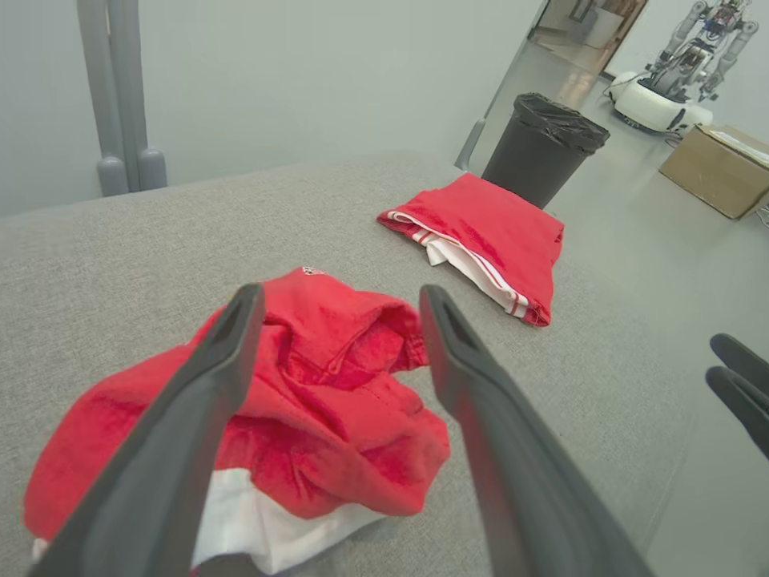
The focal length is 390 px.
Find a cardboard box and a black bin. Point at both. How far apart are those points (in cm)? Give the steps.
Cardboard box: pixel (726, 163), depth ≈ 178.3 cm
Black bin: pixel (541, 144), depth ≈ 109.0 cm
Offset in the image plane ≈ 130.2 cm
Depth offset = 178.3 − 109.0 = 69.3 cm
Distance = √(offset in the image plane² + depth offset²) = √(130.2² + 69.3²) = 147.5 cm
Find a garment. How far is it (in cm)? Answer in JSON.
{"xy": [329, 385], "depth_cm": 17.0}
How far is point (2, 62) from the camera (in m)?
0.447
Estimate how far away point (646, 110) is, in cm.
244.1
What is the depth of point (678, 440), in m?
0.347
